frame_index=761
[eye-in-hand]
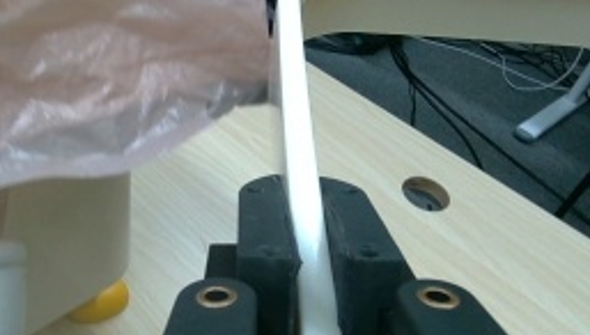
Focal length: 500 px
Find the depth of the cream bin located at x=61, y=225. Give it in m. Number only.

0.234

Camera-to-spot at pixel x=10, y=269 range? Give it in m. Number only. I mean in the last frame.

0.160

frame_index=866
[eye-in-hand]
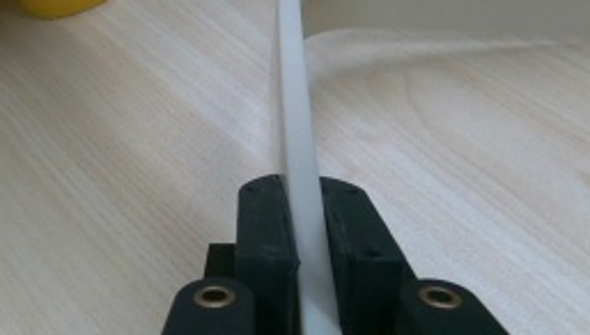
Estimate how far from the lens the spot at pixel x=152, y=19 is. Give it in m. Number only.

0.207

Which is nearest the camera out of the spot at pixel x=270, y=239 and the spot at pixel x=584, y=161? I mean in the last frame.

spot at pixel x=270, y=239

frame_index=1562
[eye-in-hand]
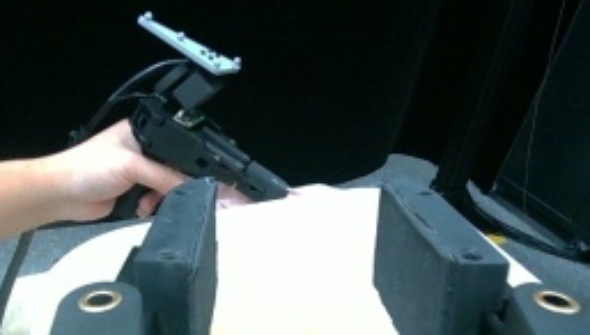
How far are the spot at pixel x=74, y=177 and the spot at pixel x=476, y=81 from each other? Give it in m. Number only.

1.516

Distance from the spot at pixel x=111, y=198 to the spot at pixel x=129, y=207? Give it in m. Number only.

0.018

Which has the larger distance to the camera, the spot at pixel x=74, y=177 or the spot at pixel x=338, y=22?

spot at pixel x=338, y=22

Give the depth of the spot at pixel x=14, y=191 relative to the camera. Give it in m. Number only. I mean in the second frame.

0.162

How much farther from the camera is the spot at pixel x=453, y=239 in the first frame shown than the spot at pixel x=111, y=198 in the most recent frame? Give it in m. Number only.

0.086

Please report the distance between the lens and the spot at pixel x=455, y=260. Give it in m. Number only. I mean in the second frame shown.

0.153

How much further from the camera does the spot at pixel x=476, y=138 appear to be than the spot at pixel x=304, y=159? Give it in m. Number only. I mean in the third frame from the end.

1.624

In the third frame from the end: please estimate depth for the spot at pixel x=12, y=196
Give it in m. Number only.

0.199

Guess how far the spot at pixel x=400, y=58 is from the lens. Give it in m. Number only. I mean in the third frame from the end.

2.020

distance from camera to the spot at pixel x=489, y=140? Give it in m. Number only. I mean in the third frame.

1.814

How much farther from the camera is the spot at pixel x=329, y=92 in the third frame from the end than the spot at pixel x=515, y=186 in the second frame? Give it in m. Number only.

0.464

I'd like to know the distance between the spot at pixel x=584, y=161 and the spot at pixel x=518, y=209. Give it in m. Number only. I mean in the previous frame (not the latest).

0.031

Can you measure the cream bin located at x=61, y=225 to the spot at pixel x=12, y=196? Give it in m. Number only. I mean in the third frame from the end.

0.039

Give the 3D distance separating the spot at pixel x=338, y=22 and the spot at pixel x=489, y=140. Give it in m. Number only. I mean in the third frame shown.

0.728

